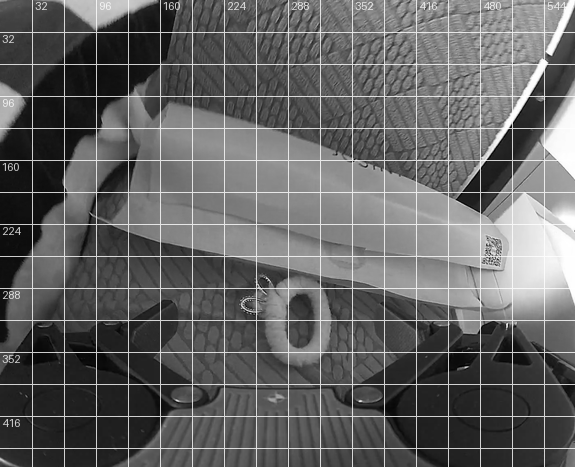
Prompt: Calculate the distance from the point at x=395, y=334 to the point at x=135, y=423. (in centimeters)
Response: 10.4 centimetres

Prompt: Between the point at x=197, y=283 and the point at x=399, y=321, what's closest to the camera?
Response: The point at x=399, y=321

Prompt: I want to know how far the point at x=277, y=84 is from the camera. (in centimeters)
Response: 28.7 centimetres

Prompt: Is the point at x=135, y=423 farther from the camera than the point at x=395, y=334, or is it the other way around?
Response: The point at x=395, y=334

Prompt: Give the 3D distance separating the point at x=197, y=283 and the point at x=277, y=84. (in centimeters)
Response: 21.2 centimetres

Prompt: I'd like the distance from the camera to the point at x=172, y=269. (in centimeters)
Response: 23.4 centimetres

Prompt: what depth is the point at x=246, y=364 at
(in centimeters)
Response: 21.1 centimetres

